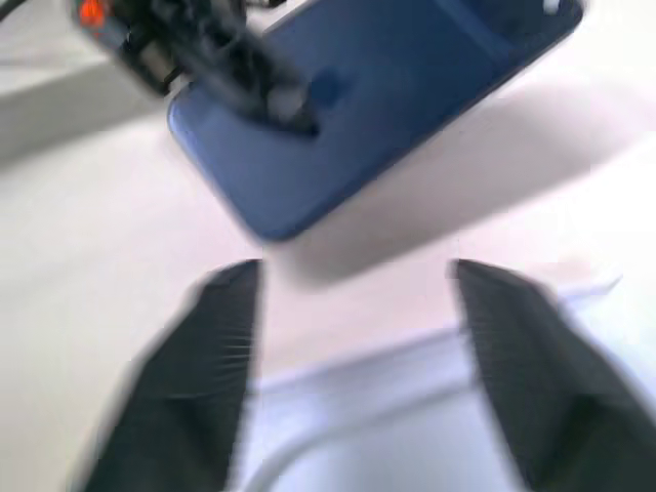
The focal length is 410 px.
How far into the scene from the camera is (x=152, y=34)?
6.52 inches

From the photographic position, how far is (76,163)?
0.792ft

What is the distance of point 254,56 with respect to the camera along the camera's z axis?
0.500 ft

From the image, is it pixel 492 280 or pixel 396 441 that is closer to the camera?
pixel 492 280

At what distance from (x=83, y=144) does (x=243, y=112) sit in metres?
0.152

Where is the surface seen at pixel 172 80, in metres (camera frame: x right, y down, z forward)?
(-0.067, -0.074, 0.179)

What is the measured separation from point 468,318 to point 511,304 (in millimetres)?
21

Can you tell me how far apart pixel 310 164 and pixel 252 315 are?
77 millimetres

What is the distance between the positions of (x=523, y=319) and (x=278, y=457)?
4.13 inches

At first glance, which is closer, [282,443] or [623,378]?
[623,378]

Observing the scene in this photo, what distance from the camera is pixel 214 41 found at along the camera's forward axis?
15.6 cm

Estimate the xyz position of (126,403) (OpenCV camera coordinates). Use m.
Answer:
(-0.031, 0.025, 0.062)

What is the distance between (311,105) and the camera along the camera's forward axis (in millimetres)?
156

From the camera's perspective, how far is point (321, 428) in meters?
0.145

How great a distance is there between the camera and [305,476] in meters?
0.136

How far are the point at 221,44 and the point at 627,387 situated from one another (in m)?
0.164

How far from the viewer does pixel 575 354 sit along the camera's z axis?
0.214 feet

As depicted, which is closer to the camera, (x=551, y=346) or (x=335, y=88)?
(x=551, y=346)

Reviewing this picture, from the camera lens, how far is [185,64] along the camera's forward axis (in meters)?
0.165

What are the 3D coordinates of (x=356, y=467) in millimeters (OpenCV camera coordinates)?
(11, 76, 137)
